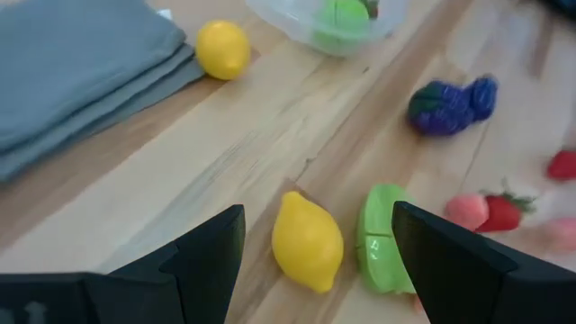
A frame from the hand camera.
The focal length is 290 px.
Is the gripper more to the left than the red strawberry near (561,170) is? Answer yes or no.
Yes.
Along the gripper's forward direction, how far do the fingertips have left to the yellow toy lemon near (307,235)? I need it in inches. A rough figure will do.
2
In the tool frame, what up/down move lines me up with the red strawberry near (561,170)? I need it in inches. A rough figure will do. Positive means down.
2
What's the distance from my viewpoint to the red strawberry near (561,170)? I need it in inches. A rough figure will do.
12
